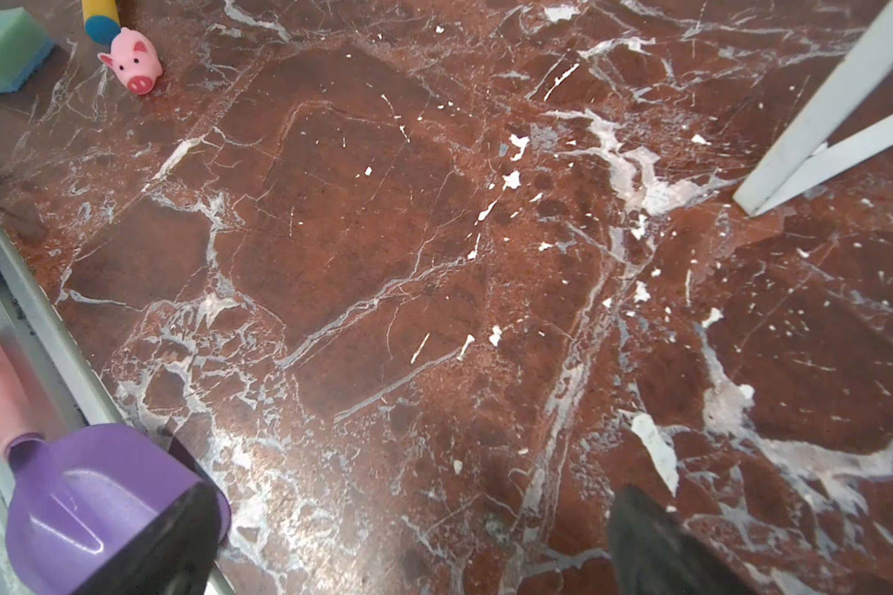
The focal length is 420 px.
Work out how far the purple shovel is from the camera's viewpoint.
approximately 18.0 centimeters
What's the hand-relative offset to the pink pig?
19.6 centimeters left, then 7.1 centimeters up, then 27.8 centimeters forward
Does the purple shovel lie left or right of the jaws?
left
